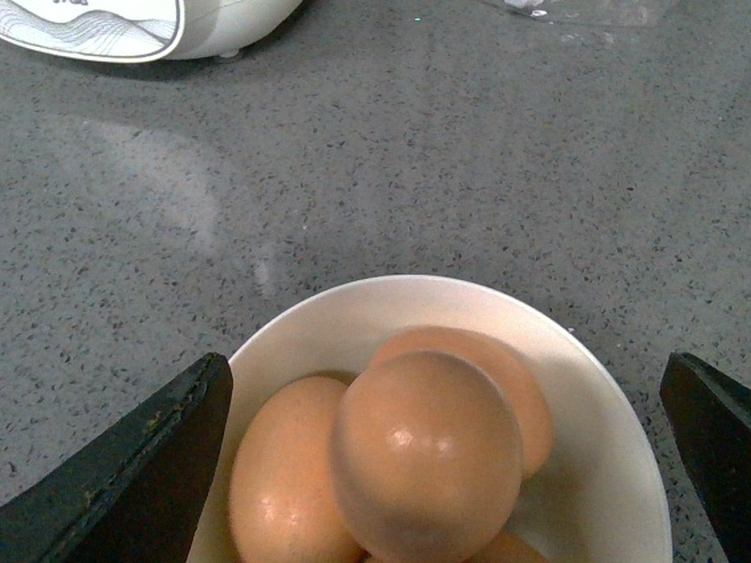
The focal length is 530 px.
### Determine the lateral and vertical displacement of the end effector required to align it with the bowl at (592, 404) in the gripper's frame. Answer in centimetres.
4.5 cm right and 3.6 cm down

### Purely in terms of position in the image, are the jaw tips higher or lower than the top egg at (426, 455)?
Higher

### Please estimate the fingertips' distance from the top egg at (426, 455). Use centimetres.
Roughly 1.6 cm

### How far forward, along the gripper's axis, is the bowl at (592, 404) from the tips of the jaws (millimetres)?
Roughly 25 mm

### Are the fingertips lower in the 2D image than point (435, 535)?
No

